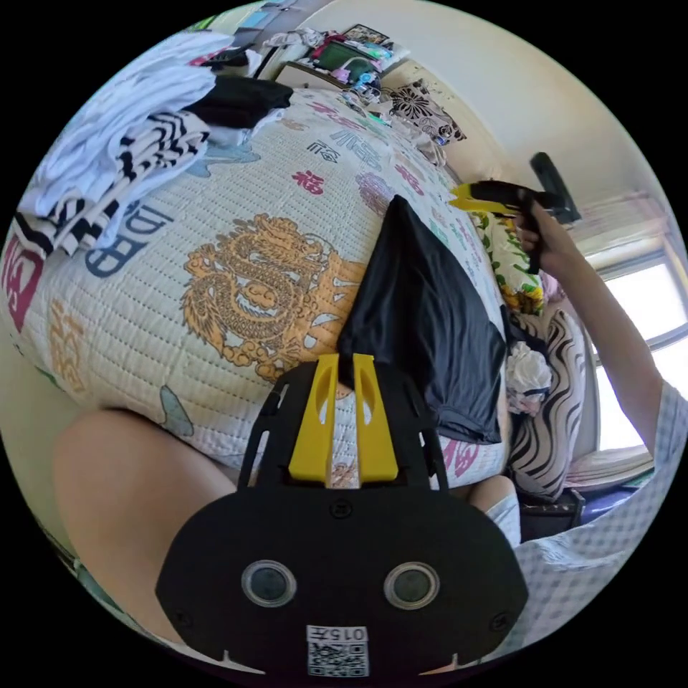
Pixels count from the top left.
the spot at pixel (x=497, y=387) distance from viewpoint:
43 cm
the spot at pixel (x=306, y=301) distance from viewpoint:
18 cm
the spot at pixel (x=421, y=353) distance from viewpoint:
22 cm
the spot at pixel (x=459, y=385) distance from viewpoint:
29 cm
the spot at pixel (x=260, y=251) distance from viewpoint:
16 cm
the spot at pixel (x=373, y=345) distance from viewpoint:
21 cm
